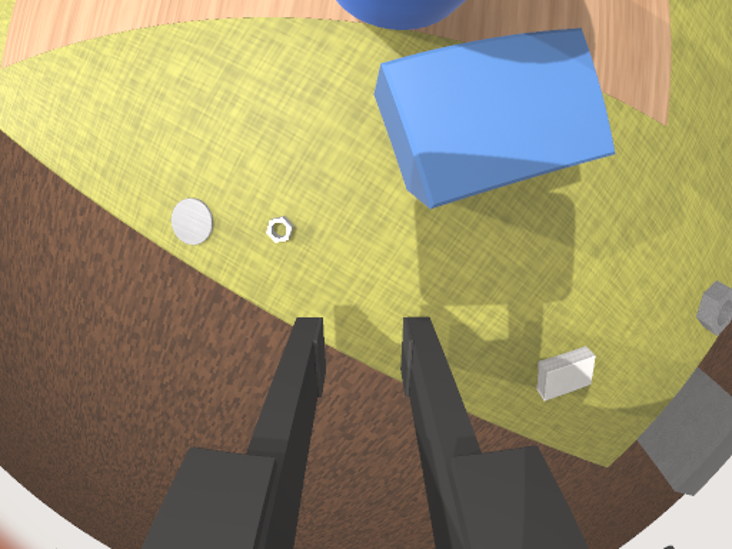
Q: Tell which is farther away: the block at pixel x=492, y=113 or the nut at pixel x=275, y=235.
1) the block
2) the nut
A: 2)
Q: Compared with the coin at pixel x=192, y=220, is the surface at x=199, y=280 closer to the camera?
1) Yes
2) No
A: 2)
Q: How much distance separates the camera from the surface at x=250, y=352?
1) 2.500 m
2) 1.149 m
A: 2)
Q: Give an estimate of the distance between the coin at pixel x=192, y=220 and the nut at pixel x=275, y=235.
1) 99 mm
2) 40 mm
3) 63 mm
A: 2)
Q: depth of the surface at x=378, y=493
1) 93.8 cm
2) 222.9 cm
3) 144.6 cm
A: 3)
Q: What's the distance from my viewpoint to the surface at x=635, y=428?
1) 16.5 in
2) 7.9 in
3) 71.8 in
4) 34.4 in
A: 2)
